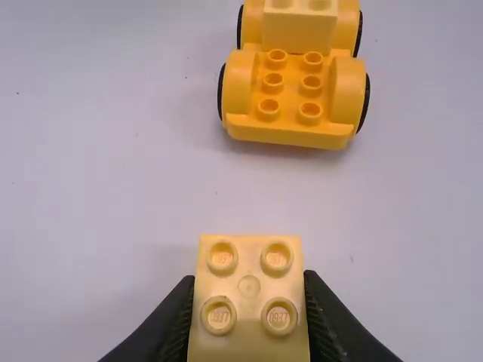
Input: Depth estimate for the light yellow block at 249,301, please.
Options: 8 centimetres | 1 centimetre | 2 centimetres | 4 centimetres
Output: 8 centimetres
